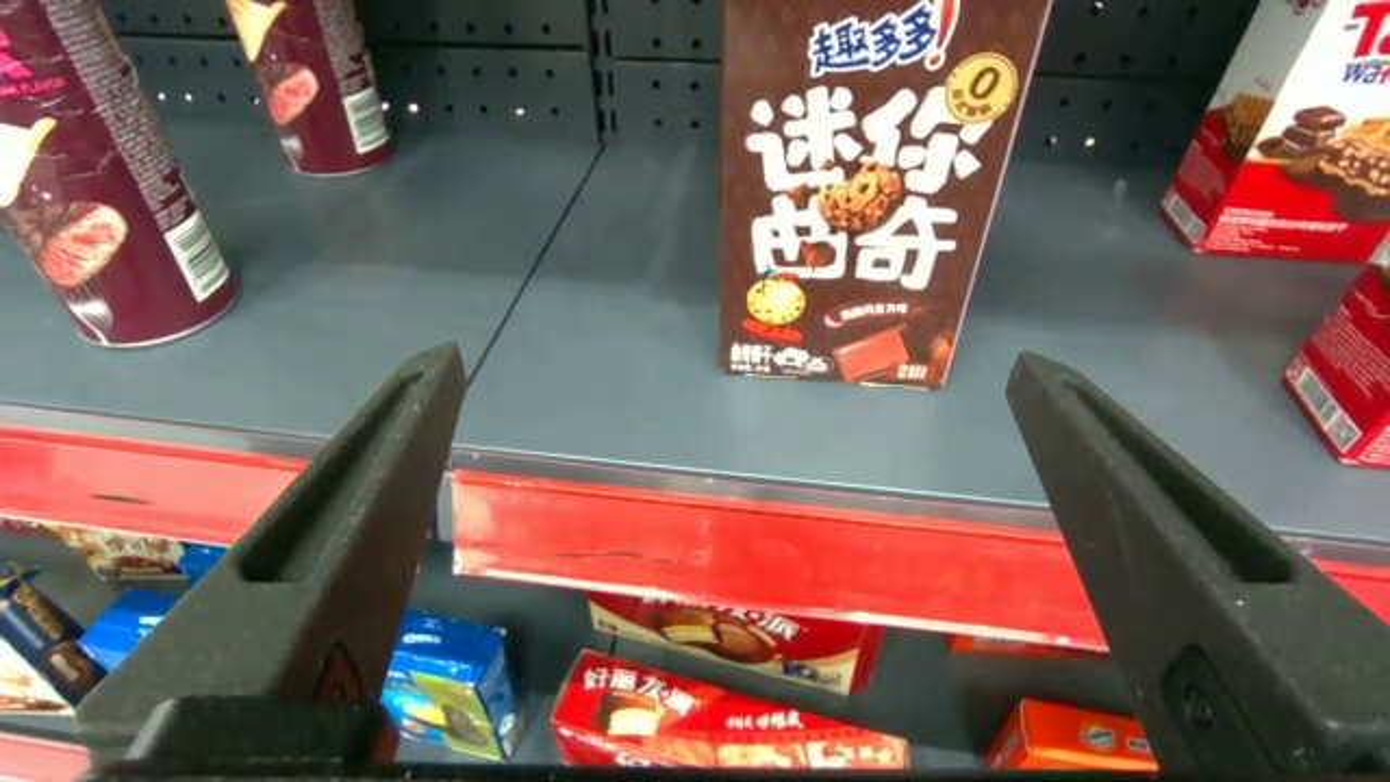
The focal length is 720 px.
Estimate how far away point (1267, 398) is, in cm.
27.0
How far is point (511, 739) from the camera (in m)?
0.551
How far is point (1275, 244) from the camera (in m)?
0.335
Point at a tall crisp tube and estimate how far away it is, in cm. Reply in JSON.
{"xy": [98, 196], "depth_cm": 26.4}
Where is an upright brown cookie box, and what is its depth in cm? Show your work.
Position in the image: (880, 196)
Opposite edges: (724, 184), (998, 193)
Size in pixels = sqrt((998 - 724)^2 + (193 - 184)^2) = 274 px
True size: about 8.3 cm
Depth = focal length * true size / size in pixels = 720 * 8.3 / 274 = 21.8 cm
